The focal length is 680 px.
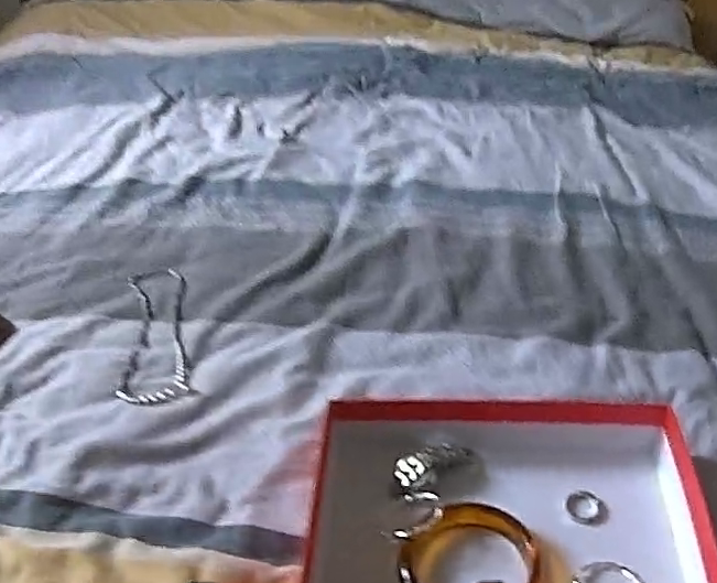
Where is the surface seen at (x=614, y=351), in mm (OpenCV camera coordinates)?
(184, 38, 462)

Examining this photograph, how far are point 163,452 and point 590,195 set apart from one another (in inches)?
20.23

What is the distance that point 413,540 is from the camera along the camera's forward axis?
13.16 inches

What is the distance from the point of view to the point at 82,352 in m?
0.48

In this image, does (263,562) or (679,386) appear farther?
(679,386)

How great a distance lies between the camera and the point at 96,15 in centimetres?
144.9

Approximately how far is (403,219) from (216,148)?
0.31 meters

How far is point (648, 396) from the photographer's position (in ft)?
1.38

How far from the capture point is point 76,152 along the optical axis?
2.810ft

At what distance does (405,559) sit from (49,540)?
0.20m

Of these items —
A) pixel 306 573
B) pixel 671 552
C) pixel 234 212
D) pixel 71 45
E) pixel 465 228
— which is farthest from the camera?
pixel 71 45

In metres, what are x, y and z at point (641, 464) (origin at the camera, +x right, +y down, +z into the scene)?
(0.174, 0.100, 0.377)

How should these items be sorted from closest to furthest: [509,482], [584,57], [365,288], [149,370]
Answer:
[509,482]
[149,370]
[365,288]
[584,57]

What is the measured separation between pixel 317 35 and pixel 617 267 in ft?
3.18

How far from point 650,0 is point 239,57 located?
0.97 metres

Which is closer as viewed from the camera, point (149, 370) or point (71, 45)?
point (149, 370)

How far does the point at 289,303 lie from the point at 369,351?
0.287 ft

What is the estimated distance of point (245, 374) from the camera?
46.0cm

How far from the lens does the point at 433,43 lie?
1.30m

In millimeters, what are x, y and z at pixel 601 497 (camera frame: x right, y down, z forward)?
(142, 114, 360)

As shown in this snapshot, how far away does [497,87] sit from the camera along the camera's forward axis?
104.0 cm

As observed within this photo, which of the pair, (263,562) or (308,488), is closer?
(263,562)

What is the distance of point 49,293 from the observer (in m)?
0.56
